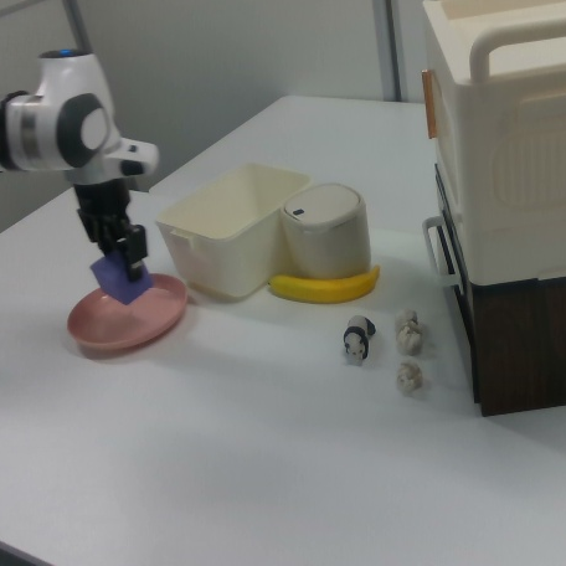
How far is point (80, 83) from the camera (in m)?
0.988
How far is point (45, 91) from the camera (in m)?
0.958
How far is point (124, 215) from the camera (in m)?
1.127
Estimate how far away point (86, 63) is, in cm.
100.1
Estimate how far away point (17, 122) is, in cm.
93.5
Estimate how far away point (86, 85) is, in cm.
99.9
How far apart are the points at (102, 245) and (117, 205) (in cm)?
10.7
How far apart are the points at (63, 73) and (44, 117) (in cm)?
7.8
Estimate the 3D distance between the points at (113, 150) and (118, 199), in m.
0.076
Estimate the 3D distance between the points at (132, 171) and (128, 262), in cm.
15.3
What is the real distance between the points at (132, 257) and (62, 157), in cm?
22.8
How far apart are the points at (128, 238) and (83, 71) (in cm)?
25.0
